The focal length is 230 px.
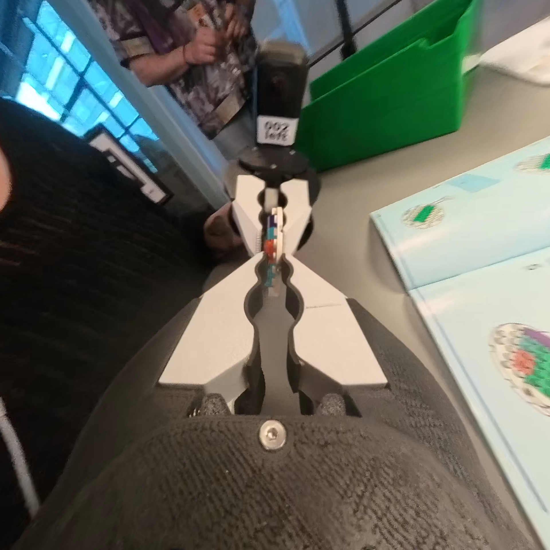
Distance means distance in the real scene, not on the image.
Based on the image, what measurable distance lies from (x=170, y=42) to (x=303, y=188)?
3.742 ft

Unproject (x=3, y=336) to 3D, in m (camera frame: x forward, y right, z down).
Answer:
(0.144, -0.169, 0.038)

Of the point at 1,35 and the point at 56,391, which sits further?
the point at 1,35

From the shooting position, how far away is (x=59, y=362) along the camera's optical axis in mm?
156

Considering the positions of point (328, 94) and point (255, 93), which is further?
point (328, 94)

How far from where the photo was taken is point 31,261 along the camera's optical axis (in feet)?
0.56

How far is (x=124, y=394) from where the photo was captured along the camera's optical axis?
0.202 feet

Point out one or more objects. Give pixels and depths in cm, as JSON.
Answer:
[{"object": "plate", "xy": [275, 238], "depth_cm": 14.6}, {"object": "green bin", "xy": [387, 98], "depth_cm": 27.2}, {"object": "patterned shirt", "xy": [202, 90], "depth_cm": 97.8}]

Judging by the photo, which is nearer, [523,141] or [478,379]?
[478,379]

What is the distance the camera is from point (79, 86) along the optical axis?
111.54 inches

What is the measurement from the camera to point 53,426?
0.15 metres

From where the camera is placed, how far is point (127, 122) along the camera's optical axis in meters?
2.92

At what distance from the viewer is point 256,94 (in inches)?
8.05

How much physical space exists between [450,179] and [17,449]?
38.1cm

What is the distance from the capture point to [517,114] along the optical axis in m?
0.24

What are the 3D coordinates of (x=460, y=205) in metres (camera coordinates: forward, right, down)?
(0.174, 0.140, -0.052)

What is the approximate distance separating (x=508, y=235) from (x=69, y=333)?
0.30 meters

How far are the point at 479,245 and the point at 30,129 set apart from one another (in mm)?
402
